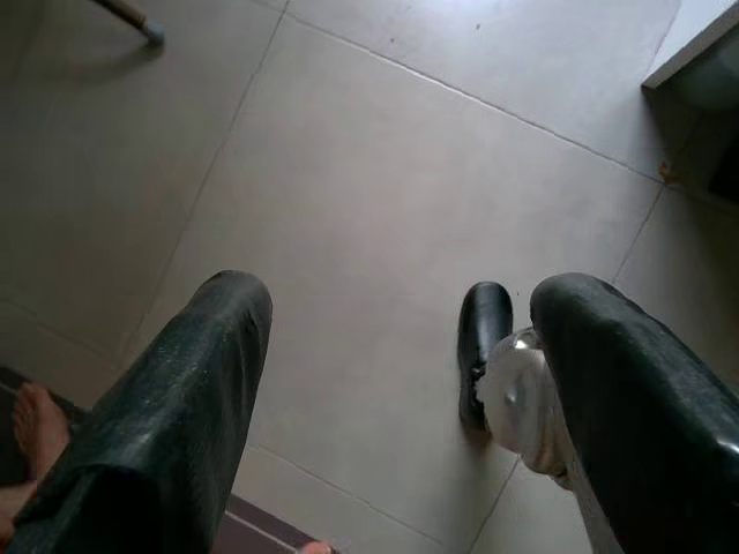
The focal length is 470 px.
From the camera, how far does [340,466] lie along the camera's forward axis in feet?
2.209

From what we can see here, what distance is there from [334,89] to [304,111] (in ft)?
0.180

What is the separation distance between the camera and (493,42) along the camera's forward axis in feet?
2.153

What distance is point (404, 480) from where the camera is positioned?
0.661 metres

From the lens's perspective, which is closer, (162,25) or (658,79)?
(658,79)

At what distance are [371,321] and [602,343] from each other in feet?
1.970

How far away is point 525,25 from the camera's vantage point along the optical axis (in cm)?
65.0

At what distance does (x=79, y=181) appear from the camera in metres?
0.815

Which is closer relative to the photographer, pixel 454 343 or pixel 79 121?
pixel 454 343

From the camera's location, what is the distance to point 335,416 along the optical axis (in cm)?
67.5

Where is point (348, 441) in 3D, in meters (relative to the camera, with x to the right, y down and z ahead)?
(-0.035, 0.243, 0.672)

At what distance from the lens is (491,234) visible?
650 millimetres

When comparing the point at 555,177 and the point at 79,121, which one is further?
the point at 79,121

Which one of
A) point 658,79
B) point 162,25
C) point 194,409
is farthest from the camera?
point 162,25

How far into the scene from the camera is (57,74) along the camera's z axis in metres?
0.828

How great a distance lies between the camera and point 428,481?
0.656 meters

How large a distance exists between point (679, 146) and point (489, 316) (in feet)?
1.134

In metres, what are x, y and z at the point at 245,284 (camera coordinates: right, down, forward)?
(-0.025, 0.002, 0.092)

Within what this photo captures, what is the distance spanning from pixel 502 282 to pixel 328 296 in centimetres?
24.8

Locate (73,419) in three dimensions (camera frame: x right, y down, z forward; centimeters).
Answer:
(-50.5, 24.7, 78.0)

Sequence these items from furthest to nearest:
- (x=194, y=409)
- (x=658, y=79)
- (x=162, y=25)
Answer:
(x=162, y=25) > (x=658, y=79) > (x=194, y=409)

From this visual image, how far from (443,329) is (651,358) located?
599 mm

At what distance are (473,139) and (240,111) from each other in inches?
13.90
